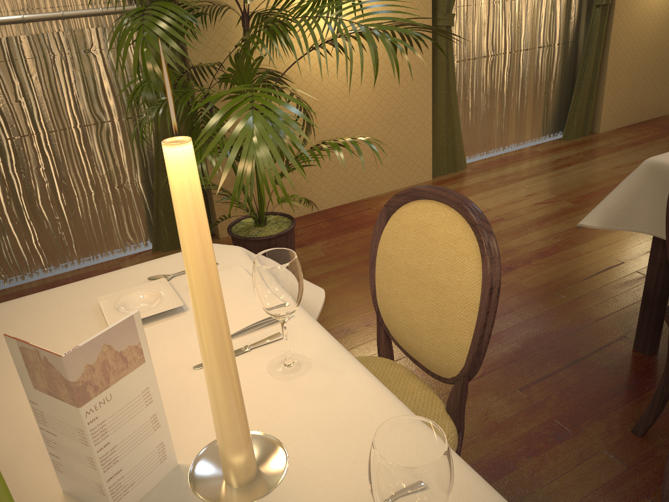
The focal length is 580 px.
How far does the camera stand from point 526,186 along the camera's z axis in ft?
13.1

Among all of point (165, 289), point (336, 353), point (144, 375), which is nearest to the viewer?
point (144, 375)

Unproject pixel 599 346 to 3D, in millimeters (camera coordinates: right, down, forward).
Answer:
(1053, 380, 2303)

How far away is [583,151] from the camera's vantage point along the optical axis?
181 inches

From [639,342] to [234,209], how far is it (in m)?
2.30

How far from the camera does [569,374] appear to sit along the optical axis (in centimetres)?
216

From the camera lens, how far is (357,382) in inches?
40.4

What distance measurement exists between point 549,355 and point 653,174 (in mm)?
774

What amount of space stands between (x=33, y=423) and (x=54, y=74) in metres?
2.52

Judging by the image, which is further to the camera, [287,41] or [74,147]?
[74,147]

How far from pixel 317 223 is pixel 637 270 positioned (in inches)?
71.7

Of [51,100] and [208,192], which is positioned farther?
[208,192]

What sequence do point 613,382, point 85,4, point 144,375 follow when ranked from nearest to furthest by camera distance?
1. point 144,375
2. point 613,382
3. point 85,4

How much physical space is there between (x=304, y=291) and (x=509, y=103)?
11.7 feet

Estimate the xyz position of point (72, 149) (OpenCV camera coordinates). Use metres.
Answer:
(-1.42, -0.55, 3.15)

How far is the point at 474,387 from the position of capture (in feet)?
7.01

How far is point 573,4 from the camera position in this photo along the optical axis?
183 inches

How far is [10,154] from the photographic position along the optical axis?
3.00 meters

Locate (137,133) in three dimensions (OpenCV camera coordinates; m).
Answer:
(-1.12, -0.67, 3.29)

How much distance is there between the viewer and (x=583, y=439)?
1869 mm

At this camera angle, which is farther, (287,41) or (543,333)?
(287,41)

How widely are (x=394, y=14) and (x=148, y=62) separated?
2.08 m

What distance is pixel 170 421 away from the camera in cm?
97
